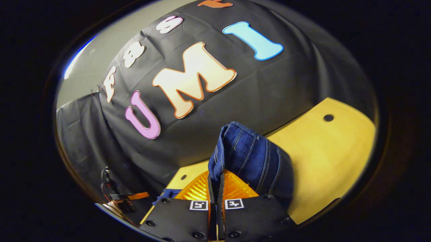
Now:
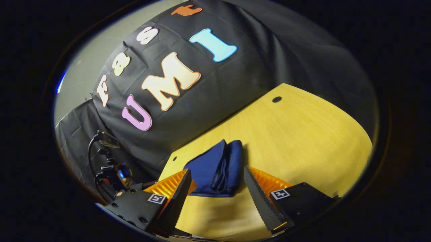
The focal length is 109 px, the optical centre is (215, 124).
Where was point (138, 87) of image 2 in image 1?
[149, 82]
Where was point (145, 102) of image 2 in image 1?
[154, 102]
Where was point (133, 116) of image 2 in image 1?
[137, 119]
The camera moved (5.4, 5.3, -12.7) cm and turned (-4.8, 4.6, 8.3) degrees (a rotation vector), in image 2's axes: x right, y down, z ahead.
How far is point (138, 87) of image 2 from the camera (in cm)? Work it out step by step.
Same point in image 1: (149, 82)
Lens distortion: too large to triangulate
Estimated depth ≈ 61.6 cm
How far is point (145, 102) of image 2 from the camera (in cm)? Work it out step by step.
Same point in image 1: (154, 102)
Lens distortion: too large to triangulate
Estimated depth ≈ 66.1 cm
